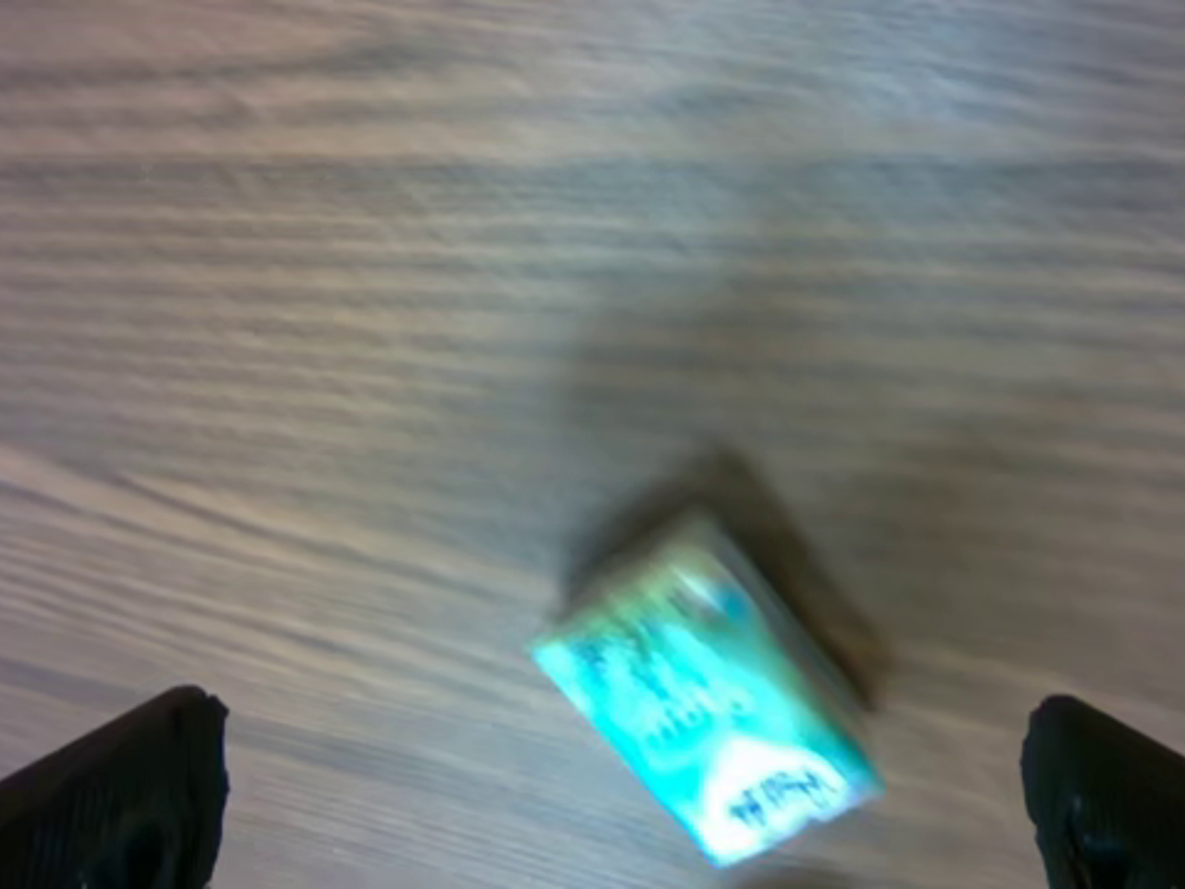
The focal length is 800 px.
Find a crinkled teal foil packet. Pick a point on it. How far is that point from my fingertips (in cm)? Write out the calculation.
Where the fingertips would meet: pixel (640, 735), depth ≈ 9.5 cm
Crinkled teal foil packet: pixel (685, 663), depth ≈ 17.7 cm
Ahead = object depth - fingertip depth = 17.7 - 9.5 = 8.2 cm
Right of the fingertips ≈ 1.0 cm
Down from the fingertips ≈ 1.4 cm
Total distance = √(ahead² + right² + down²) = √(8.2² + 1.0² + 1.4²) = 8.4 cm
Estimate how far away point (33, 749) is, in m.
0.257
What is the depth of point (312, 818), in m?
0.247
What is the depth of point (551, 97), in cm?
17.4
